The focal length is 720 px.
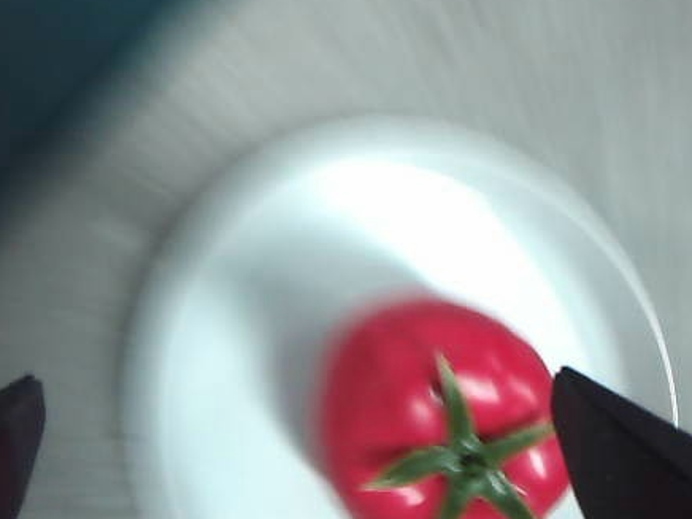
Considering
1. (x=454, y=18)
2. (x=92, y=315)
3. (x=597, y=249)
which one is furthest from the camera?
(x=454, y=18)

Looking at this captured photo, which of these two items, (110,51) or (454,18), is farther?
(454,18)

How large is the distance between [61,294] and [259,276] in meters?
0.07

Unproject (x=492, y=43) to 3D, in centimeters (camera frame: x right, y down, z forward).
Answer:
(6.1, -9.1, 30.3)

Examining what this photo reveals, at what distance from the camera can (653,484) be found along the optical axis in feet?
0.32

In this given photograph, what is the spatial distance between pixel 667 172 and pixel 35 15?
0.26m

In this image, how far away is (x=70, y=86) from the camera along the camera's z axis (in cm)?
25.8

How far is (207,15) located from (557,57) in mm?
148

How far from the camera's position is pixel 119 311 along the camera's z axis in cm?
25.4

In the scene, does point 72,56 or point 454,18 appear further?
point 454,18

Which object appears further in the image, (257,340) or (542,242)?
(542,242)

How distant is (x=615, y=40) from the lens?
315 millimetres

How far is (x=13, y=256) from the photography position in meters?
0.25

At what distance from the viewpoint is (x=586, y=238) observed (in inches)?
10.90

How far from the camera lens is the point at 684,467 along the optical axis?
91 mm

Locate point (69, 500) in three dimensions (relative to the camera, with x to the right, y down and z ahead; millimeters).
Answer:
(-93, 81, 242)

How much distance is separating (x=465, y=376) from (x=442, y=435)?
0.02m

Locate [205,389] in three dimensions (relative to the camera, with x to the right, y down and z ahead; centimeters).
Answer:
(-4.9, 4.5, 24.9)

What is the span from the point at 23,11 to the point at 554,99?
0.703ft

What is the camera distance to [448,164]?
0.895ft

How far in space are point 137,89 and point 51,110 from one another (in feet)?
0.10

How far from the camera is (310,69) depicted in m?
0.28

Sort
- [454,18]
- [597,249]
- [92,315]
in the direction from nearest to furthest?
[92,315]
[597,249]
[454,18]
